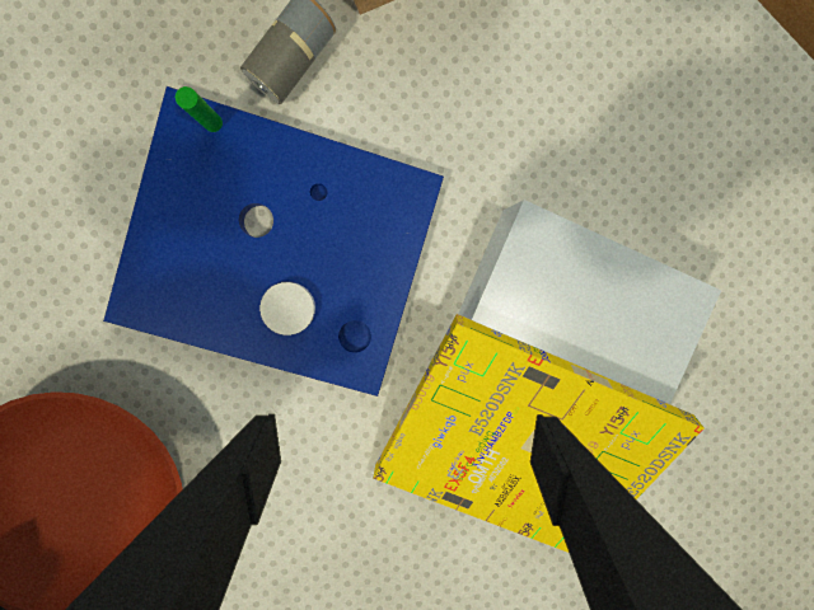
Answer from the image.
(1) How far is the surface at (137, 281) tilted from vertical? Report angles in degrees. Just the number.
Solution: 90
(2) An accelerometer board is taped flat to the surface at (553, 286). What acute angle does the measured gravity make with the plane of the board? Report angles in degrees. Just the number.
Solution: 90
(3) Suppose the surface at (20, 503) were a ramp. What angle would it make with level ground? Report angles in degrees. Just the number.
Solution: 13
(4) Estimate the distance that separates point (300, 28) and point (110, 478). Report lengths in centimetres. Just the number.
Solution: 27.1
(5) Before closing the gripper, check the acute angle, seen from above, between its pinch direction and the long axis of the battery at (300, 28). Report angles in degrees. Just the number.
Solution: 53
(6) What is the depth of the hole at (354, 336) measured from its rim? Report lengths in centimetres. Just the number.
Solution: 0.5
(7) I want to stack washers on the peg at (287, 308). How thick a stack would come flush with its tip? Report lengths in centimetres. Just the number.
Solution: 0.6
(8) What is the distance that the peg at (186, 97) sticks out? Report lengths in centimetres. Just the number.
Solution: 3.4
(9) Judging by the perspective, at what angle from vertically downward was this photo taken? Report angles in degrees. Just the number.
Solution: 6
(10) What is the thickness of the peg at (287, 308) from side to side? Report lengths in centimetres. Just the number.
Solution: 2.9
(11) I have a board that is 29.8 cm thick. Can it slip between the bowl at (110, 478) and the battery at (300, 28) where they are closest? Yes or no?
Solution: No
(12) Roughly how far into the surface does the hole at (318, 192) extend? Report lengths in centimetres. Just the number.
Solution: 0.6
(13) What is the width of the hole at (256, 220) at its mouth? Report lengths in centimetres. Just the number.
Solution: 1.9
